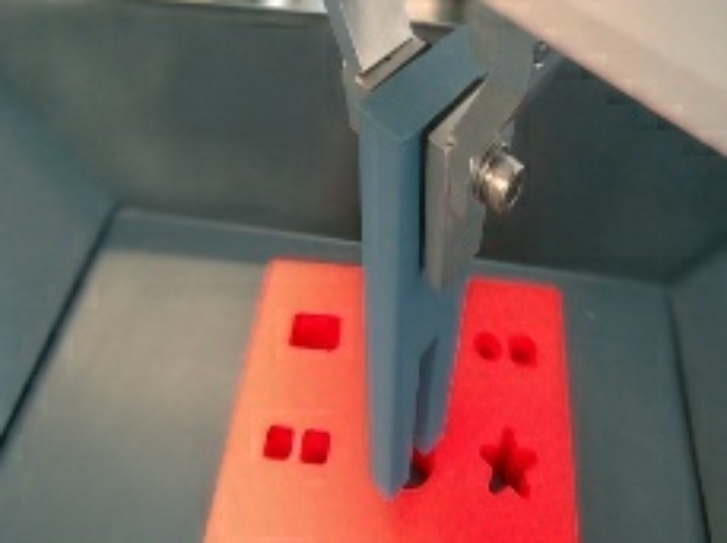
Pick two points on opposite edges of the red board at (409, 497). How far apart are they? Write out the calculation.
Actual size ≈ 22.9 cm
Endpoints: (219, 476), (576, 516)
Apparent size = √((576 − 219)² + (516 − 476)²) = 359 px
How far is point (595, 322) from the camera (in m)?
0.434
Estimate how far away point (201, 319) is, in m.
0.436
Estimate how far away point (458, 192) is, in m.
0.122
